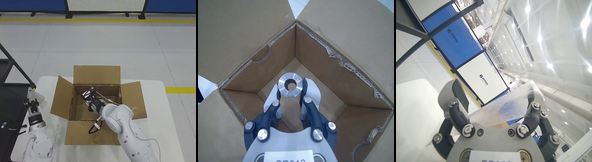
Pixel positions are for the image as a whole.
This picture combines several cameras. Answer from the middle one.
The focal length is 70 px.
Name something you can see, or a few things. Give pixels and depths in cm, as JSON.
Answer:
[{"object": "open cardboard box", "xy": [320, 66], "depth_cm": 22.2}]

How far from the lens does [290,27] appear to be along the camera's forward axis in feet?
0.561

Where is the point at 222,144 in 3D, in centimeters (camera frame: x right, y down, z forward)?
(-12.8, 11.0, 12.4)

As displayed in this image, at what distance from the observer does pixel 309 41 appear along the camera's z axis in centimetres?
18.0

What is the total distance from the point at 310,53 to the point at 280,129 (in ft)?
0.810

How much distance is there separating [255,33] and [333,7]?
17.3 centimetres

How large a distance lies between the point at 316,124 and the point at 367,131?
0.192m

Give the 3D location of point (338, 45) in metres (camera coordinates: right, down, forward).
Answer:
(0.098, -0.081, 0.153)

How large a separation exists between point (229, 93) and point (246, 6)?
0.564 ft

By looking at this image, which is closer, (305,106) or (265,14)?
(305,106)

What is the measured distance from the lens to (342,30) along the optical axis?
0.471 feet

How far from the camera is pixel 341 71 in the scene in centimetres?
17.6

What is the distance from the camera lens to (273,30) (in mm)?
152

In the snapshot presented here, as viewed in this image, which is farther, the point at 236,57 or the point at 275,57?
the point at 275,57

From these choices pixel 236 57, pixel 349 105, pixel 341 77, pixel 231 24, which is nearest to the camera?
pixel 231 24

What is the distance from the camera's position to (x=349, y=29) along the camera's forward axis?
0.138m

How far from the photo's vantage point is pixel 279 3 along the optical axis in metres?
0.131

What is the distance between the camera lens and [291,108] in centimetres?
28.4
